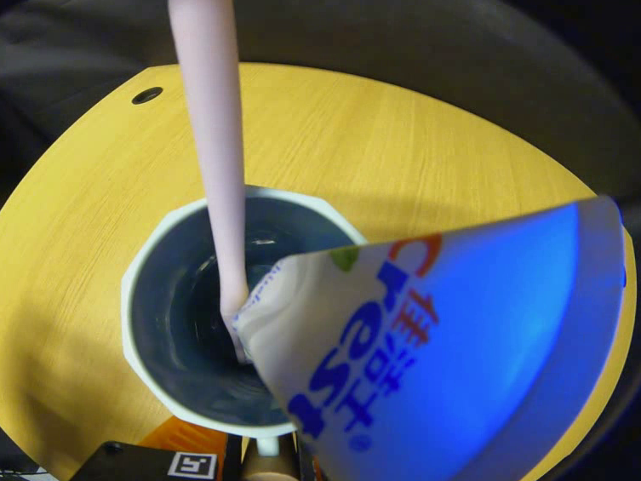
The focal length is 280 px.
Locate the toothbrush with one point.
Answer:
(214,122)

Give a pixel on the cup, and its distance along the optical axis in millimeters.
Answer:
(139, 291), 68 millimeters

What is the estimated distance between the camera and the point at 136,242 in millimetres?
204

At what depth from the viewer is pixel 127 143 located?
0.260m

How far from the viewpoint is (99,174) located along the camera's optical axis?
0.775 feet

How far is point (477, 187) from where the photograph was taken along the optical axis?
0.259 m

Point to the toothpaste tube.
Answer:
[443, 359]

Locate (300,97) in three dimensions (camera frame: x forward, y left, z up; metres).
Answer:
(0.307, 0.015, 0.208)

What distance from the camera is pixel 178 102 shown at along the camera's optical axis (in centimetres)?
29.8

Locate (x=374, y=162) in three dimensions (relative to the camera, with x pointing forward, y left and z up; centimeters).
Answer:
(26.1, -5.6, 8.8)

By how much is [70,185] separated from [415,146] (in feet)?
1.374

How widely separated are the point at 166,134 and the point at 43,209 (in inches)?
7.91

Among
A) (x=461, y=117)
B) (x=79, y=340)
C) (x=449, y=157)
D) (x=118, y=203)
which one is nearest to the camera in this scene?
(x=79, y=340)

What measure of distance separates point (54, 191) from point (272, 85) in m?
0.340

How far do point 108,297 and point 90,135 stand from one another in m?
0.299

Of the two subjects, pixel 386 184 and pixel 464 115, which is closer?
pixel 386 184

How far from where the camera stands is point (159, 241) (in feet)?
0.242

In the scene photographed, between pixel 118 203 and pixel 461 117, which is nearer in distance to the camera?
pixel 118 203

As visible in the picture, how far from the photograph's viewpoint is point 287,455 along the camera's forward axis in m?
0.063

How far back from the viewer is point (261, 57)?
0.342 metres
